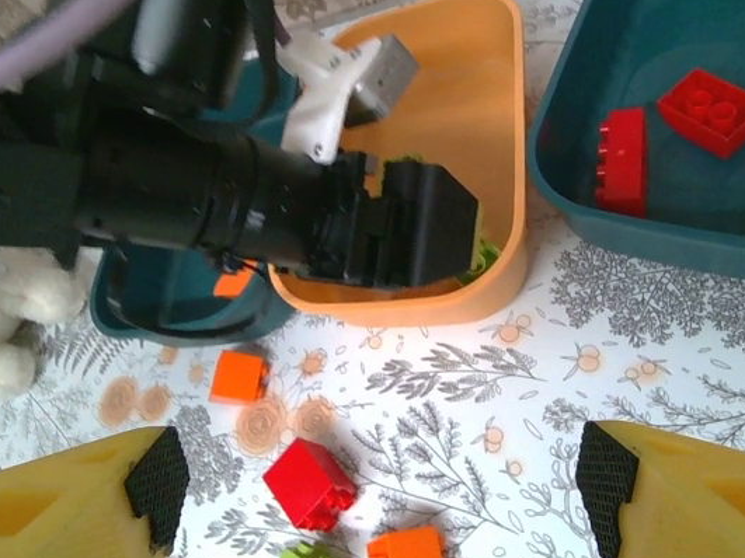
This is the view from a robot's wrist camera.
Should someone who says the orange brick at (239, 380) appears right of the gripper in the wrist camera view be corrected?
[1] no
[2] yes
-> [2] yes
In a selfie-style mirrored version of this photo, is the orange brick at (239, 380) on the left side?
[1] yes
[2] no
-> [2] no
